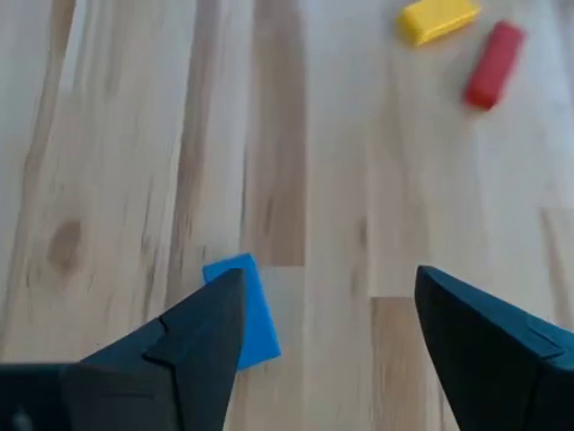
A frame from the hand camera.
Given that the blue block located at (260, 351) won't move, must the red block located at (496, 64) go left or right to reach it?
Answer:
left
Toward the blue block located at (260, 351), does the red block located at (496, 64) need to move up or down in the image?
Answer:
down
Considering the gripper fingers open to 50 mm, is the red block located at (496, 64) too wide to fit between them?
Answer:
no
